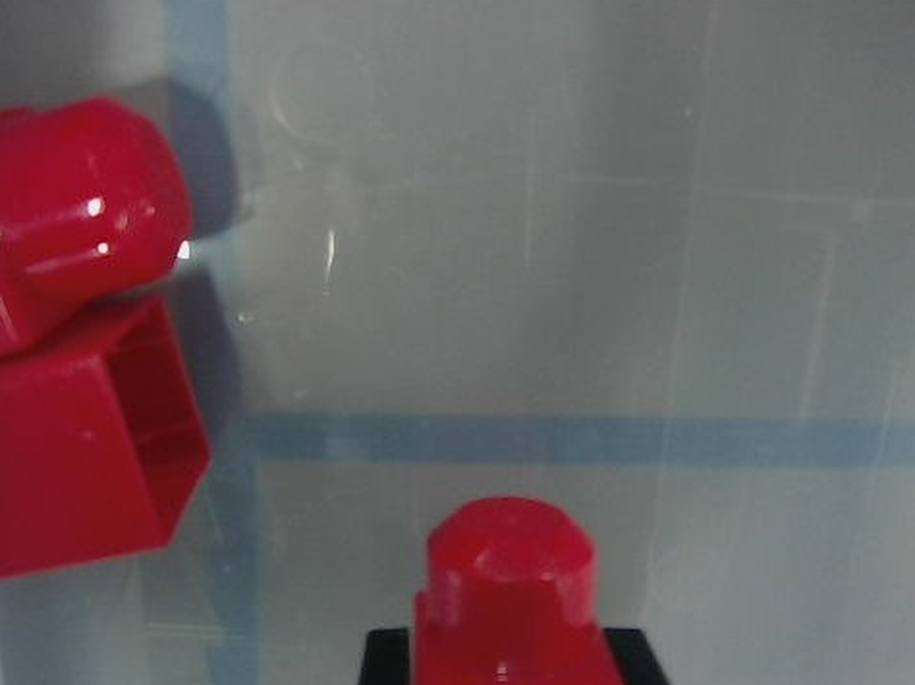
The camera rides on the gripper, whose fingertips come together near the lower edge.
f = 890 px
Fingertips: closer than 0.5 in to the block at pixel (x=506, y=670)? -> no
